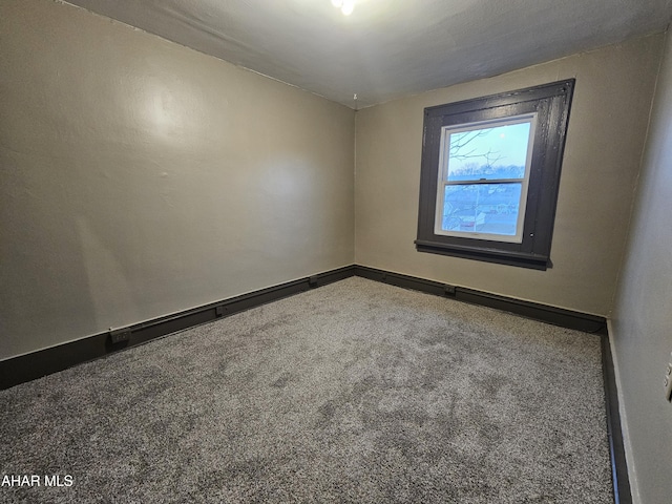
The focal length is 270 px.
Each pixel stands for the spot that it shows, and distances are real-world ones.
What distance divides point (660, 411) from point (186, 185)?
2.76m

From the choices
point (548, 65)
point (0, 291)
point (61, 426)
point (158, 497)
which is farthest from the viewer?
point (548, 65)

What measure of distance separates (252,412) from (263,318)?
1.16 metres

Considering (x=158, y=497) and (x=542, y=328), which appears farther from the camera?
(x=542, y=328)

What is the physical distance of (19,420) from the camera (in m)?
1.32

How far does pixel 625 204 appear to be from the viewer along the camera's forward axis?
196 centimetres

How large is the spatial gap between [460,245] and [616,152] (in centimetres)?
131

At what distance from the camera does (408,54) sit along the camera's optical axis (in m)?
2.07

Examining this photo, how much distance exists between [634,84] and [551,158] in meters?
0.60

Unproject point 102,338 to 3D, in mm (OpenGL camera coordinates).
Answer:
(-1625, -603, -1872)

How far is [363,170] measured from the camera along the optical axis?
350 cm

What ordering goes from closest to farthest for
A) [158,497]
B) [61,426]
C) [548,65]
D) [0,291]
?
[158,497] < [61,426] < [0,291] < [548,65]

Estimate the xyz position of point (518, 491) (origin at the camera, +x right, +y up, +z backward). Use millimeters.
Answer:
(670, -882, -989)

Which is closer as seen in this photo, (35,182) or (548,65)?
(35,182)

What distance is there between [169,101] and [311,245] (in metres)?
1.85

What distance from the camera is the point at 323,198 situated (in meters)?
3.25

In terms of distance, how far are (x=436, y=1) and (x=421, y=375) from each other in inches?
85.9

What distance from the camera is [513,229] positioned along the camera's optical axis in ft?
8.25

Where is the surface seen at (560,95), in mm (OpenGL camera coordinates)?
(1779, 1245, -2135)

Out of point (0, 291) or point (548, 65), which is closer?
point (0, 291)

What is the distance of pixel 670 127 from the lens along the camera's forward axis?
1263 millimetres

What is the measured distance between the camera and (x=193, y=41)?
195 cm

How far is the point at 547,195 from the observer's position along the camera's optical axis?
228 centimetres
